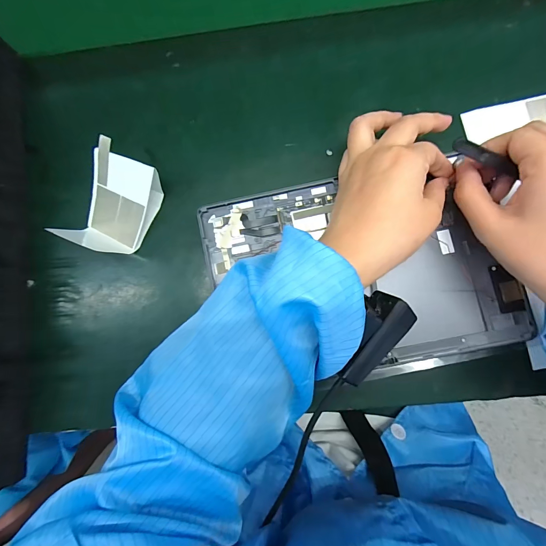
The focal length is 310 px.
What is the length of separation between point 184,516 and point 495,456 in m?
1.11

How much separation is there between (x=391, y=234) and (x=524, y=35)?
283 mm

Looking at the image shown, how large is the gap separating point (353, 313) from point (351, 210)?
0.07m

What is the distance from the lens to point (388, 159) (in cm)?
21.2

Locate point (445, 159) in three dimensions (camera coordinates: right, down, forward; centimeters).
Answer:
(14.0, -9.3, 25.6)

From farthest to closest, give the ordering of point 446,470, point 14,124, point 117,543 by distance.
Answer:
point 446,470 → point 14,124 → point 117,543

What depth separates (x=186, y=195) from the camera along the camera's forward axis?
0.32 m

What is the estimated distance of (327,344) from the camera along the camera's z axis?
0.639ft

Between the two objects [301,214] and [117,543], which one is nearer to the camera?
[117,543]

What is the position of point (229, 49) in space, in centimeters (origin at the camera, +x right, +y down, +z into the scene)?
(-4.5, -23.1, 32.5)

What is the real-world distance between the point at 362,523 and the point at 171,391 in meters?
0.16

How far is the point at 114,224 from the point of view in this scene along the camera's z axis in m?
0.31

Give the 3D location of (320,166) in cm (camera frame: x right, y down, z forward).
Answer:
(4.7, -10.6, 31.1)

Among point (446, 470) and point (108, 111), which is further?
point (446, 470)

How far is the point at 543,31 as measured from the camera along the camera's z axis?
1.003ft

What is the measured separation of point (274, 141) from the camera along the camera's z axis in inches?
12.54

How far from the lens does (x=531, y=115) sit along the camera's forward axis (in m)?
0.30

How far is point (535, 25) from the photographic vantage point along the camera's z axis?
30.4 centimetres

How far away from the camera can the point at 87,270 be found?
12.82 inches

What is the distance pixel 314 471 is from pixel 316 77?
41.1cm

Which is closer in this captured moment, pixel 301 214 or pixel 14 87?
pixel 301 214

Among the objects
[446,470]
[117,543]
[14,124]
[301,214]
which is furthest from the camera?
[446,470]

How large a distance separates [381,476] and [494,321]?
217mm
